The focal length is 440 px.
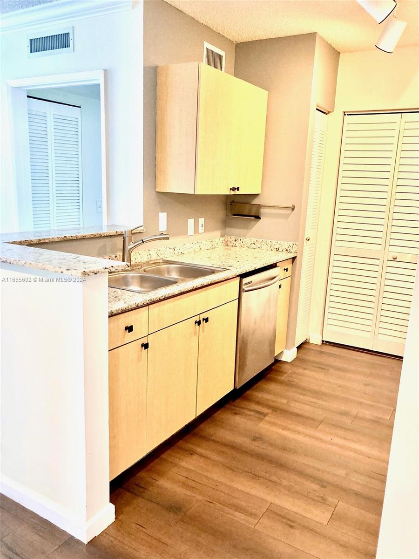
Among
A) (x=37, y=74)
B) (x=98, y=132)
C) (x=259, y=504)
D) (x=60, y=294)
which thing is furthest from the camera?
(x=98, y=132)

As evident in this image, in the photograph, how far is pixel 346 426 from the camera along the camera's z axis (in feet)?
9.29

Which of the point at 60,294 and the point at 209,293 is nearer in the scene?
the point at 60,294

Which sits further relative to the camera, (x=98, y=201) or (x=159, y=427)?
(x=98, y=201)

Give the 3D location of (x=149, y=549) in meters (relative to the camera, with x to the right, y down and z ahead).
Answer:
(-0.24, 1.09, 1.80)

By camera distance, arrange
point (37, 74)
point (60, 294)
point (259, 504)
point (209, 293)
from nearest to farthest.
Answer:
point (60, 294) < point (259, 504) < point (209, 293) < point (37, 74)

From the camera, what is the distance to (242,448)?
2527 millimetres

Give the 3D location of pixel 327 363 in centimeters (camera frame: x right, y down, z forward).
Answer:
(102, 72, 383)

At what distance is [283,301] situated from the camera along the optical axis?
3652mm

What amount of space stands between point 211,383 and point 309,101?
2.26 meters

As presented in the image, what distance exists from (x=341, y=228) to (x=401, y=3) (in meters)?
1.84

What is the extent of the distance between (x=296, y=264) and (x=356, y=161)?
1.09 metres

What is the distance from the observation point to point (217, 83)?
113 inches

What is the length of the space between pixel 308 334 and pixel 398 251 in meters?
1.14

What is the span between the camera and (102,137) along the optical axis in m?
3.03

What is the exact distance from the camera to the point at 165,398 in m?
2.30

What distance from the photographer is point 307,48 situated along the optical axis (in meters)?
3.36

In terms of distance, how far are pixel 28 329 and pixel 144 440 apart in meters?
0.80

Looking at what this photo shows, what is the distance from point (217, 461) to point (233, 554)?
621mm

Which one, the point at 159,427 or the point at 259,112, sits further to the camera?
the point at 259,112

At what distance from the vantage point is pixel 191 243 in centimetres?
349

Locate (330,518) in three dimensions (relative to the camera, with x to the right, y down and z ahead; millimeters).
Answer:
(552, 1092, 2031)

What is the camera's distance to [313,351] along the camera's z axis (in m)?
4.11
